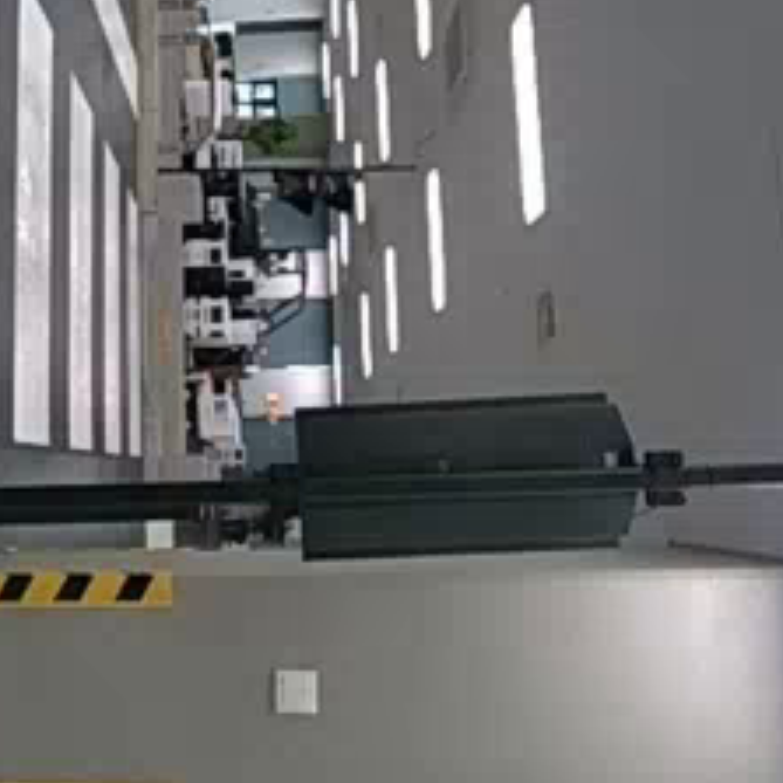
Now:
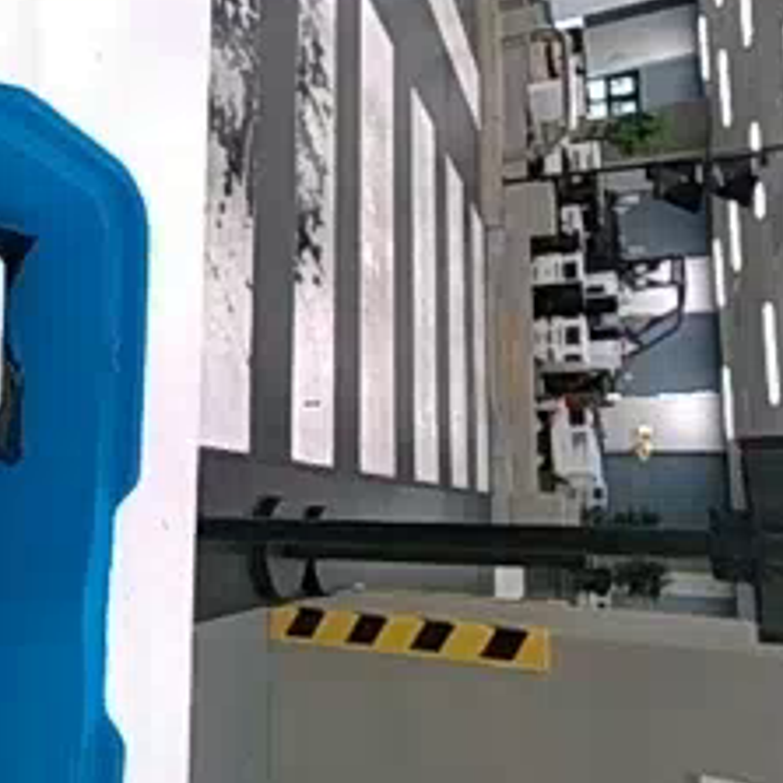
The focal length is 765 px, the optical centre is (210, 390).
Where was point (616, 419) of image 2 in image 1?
[252, 389]
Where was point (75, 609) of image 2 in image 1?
out of view
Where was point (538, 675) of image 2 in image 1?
[162, 611]
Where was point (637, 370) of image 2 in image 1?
[270, 346]
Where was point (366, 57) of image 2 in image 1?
[24, 39]
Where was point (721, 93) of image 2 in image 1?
[337, 112]
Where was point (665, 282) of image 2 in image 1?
[292, 270]
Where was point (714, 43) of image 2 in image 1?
[333, 69]
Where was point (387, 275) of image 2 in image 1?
[44, 255]
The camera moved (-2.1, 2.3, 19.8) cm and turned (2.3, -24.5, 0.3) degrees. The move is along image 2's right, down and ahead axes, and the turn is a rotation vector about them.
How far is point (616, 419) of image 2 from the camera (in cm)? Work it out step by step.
Same point in image 1: (252, 389)
Lens distortion: small
With the camera's turn undone = (252, 389) rotated by (-2.3, 24.5, -0.3) degrees = (611, 421)
Parallax in x = 611 − 616 = -5 px, too small to triangulate
Depth by eye ≈ 612.6 cm
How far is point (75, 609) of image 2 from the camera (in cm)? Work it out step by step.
Same point in image 1: out of view, so can't triangulate
Depth by eye ≈ 26.5 cm
